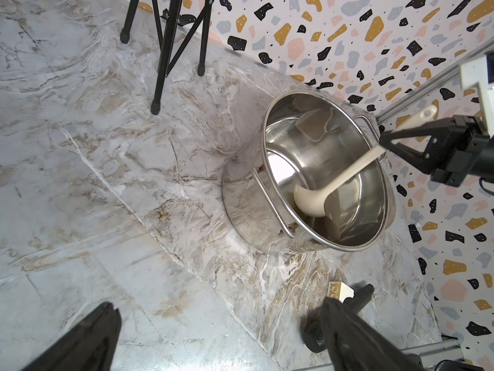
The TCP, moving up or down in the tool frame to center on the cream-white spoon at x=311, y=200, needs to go 11 centimetres down.
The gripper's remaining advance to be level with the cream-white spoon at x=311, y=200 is 31 centimetres.
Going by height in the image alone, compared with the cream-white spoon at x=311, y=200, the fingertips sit lower.
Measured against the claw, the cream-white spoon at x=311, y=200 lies right.
